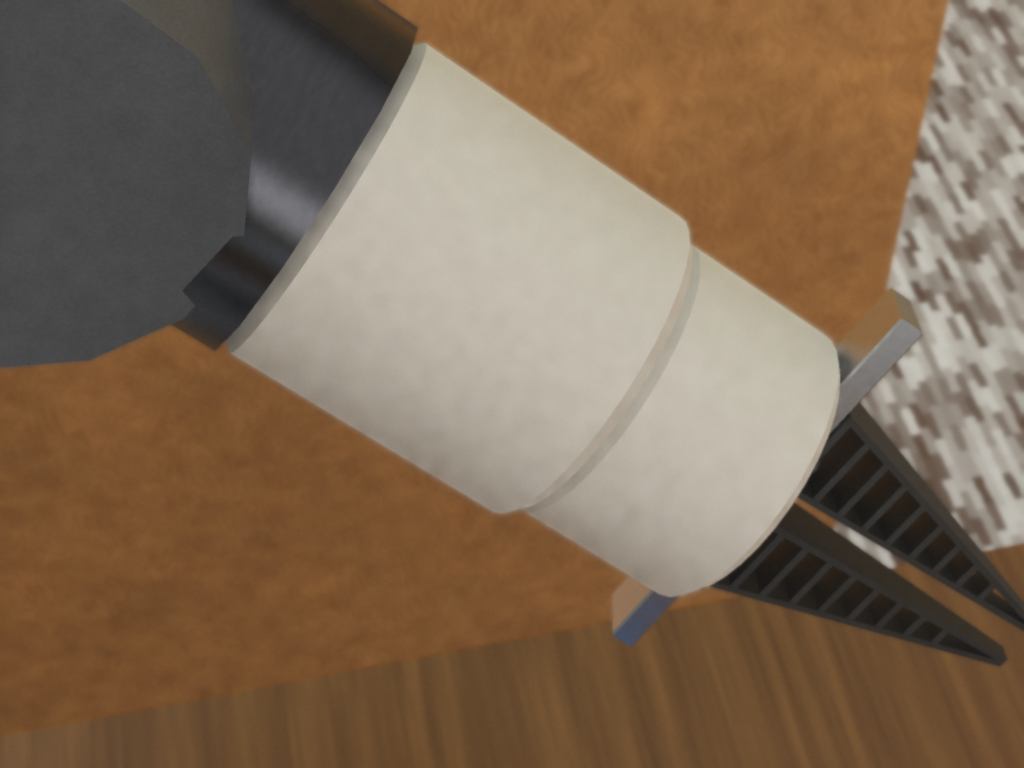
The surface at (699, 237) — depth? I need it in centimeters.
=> Estimated at 85.0 cm.
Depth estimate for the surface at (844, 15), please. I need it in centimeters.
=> Looks like 75.6 cm.
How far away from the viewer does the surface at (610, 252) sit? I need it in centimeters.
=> Approximately 30.9 cm.
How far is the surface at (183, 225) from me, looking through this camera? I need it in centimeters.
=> About 28.7 cm from the camera.
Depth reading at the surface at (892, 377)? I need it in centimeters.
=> Looks like 161.6 cm.
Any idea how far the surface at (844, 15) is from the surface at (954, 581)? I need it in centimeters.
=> They're about 45.2 cm apart.
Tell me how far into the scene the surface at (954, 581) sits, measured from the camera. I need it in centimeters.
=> Approximately 36.0 cm.
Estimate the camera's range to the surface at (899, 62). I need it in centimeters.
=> Estimated at 78.5 cm.
